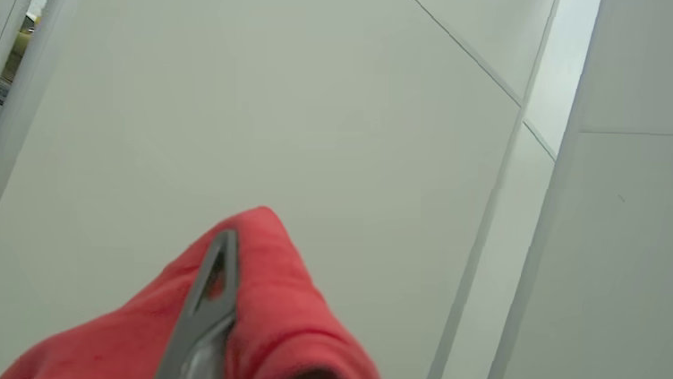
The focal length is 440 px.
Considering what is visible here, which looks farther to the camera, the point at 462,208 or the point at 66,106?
the point at 462,208

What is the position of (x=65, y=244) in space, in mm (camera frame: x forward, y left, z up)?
(497, 338, -67)

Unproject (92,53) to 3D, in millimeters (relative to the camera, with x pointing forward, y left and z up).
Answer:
(490, 289, 165)

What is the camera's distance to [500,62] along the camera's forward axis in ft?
3.52

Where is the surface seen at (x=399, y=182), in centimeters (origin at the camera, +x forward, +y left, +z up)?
(93.8, -12.3, 1.3)

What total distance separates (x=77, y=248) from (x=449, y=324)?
33.79 inches

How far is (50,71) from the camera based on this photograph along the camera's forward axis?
1.509ft

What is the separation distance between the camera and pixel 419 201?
997 mm

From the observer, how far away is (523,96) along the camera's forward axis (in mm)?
1160

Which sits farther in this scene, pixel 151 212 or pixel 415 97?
pixel 415 97

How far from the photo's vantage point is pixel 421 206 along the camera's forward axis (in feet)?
3.30

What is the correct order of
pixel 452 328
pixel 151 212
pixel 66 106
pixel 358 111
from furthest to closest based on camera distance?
pixel 452 328, pixel 358 111, pixel 151 212, pixel 66 106

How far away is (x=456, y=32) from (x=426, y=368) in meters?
0.73

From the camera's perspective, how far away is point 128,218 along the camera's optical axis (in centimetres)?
55.2

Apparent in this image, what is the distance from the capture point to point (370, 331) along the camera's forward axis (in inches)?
36.21

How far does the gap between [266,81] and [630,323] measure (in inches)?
29.07

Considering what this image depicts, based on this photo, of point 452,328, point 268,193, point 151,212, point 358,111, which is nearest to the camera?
point 151,212

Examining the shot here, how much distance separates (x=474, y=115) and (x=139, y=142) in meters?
0.79

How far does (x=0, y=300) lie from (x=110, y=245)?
0.15 m

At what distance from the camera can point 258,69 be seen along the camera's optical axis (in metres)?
0.66

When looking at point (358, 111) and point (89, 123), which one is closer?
point (89, 123)

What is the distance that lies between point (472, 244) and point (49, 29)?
98.8 cm

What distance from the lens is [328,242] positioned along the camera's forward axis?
32.13 inches
